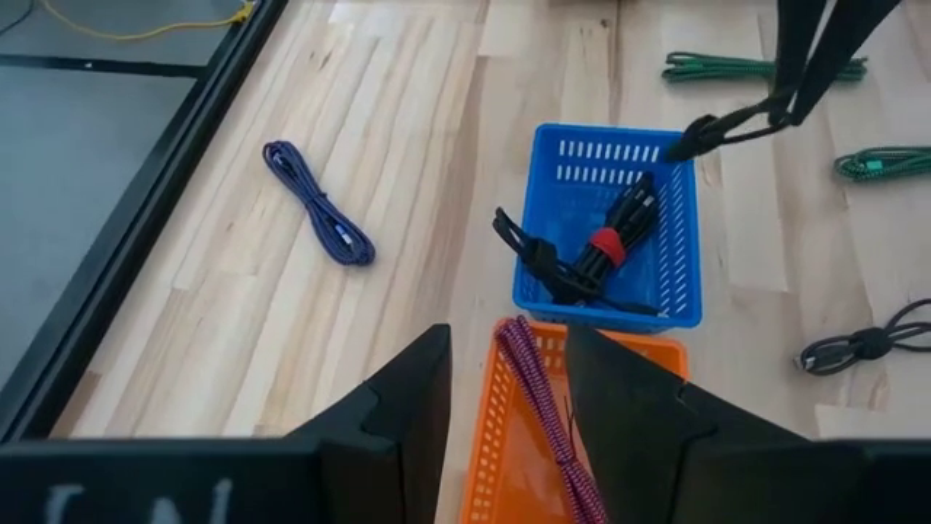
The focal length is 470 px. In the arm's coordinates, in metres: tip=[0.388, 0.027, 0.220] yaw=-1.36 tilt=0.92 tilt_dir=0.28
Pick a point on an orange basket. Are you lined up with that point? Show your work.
Orange basket: pixel (512, 449)
Where the gripper would land if lowered straight down: (521, 484)
Offset right in the image ≈ -0.005 m
Offset up in the image ≈ 0.021 m
Image right, in the arm's axes = (cos(yaw), sin(yaw)) = (cos(-1.36), sin(-1.36)) = (0.209, -0.978)
Image up, in the arm's axes = (-sin(yaw), cos(yaw)) = (0.978, 0.209)
Move = offset right * image right + offset up * image up = -0.005 * (0.209, -0.978) + 0.021 * (0.978, 0.209) = (0.019, 0.009) m
Target = tip + move = (0.388, 0.027) + (0.019, 0.009) = (0.407, 0.036) m
Distance to move = sqrt(0.019^2 + 0.009^2) = 0.021 m
Lined up (within 0.02 m)? 0.021 >= 0.02, so no
